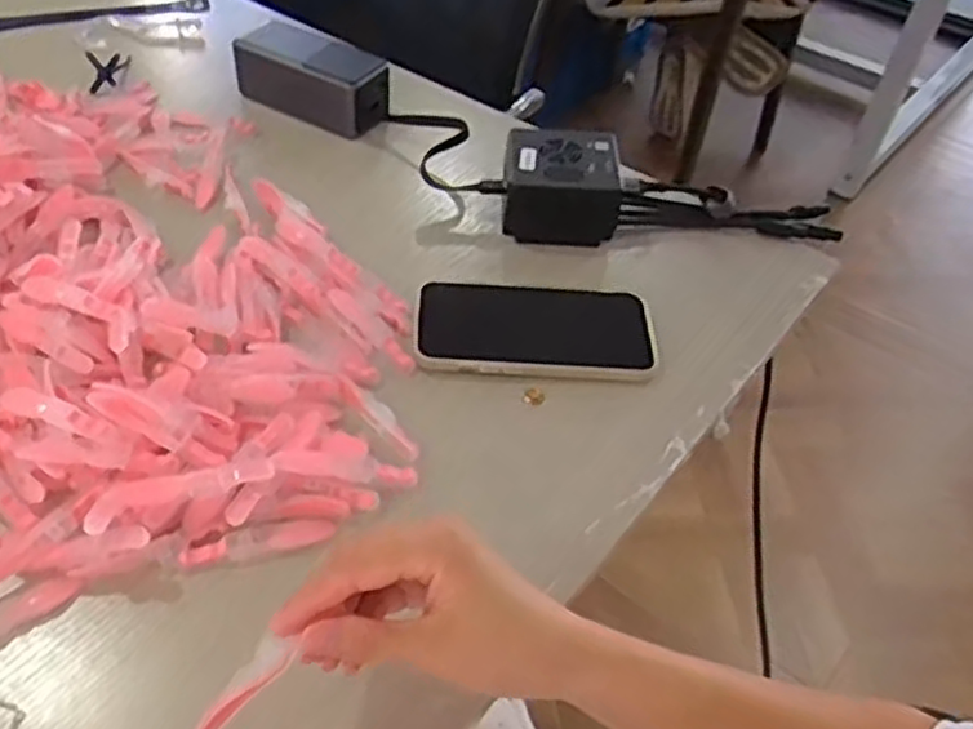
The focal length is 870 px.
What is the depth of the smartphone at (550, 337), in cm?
53.9
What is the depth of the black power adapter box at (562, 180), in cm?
60.5
